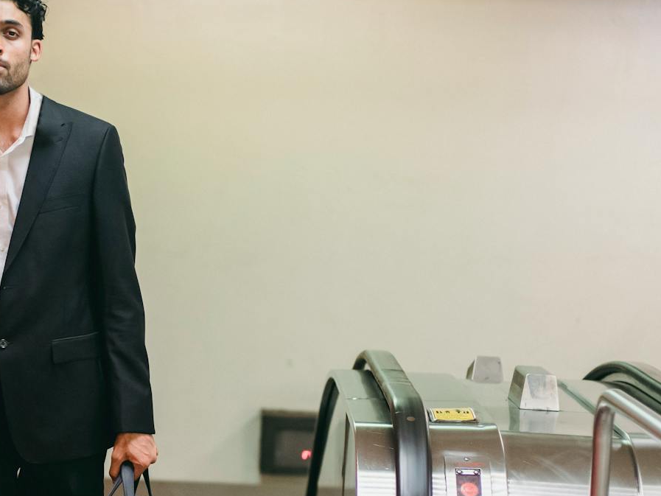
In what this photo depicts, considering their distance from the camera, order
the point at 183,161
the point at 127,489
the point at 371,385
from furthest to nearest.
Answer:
the point at 183,161, the point at 371,385, the point at 127,489

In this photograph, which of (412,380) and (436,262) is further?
(436,262)

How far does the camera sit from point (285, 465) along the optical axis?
21.0 ft

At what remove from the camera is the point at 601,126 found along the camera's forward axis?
6.60 meters

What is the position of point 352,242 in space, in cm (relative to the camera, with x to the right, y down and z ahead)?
(12, -3, 651)

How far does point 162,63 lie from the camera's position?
251 inches

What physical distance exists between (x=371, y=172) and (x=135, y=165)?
1.31 meters

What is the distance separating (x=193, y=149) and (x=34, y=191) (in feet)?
12.9

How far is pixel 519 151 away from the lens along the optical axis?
6571 mm

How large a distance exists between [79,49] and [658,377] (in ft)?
12.9

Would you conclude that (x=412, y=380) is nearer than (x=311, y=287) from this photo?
Yes

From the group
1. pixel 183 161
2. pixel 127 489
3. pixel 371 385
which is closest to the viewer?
pixel 127 489

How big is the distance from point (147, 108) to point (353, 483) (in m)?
3.77

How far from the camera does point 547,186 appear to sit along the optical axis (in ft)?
21.6

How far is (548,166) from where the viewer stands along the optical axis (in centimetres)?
659

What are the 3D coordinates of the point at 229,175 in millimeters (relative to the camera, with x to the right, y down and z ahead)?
(-561, -404, 6432)

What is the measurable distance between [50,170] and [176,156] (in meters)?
3.91

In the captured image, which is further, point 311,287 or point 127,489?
point 311,287

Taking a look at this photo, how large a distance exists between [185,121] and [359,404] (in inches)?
138

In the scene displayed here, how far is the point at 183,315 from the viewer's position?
6474 mm

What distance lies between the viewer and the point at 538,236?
260 inches

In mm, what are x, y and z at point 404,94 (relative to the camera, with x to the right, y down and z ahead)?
(393, -833, 6493)

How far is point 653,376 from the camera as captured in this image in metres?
3.56
